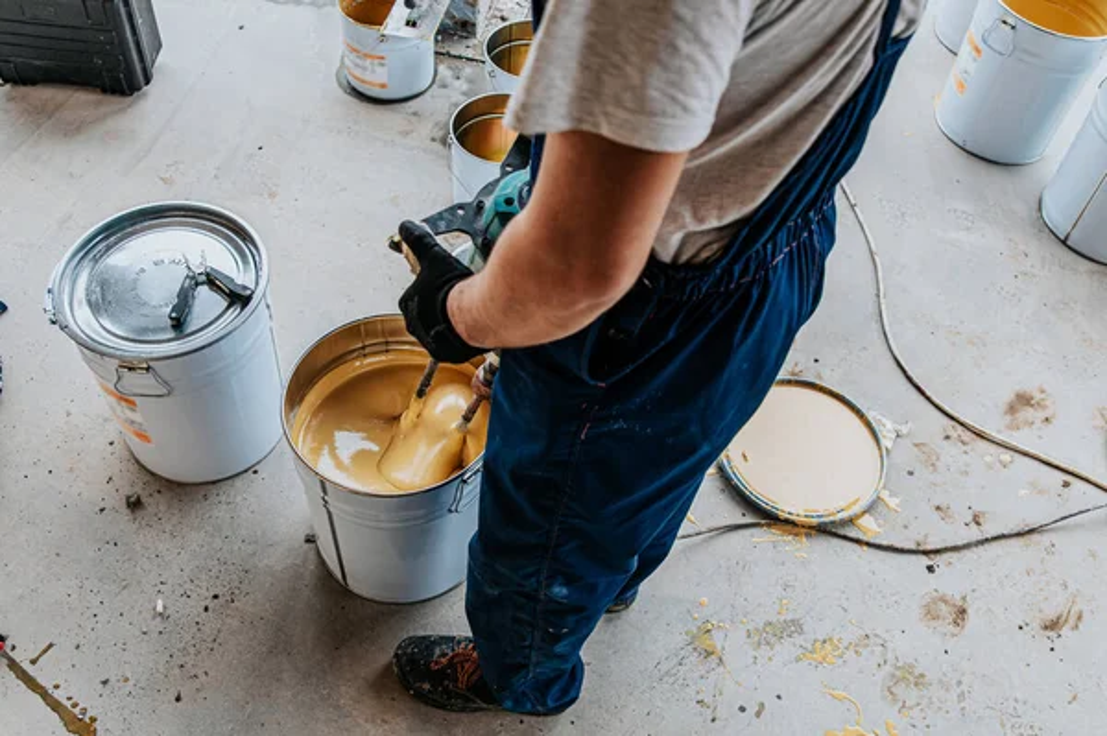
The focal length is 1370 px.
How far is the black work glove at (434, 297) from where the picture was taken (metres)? Maybe 1.688 metres.
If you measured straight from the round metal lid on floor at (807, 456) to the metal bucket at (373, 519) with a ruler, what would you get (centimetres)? About 91.9 centimetres apart.
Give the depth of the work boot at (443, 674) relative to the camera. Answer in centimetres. I'd say 218.3 centimetres.
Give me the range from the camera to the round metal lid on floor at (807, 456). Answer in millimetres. 2585 millimetres from the camera.
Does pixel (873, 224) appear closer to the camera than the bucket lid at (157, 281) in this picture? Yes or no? no
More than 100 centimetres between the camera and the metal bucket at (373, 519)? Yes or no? yes
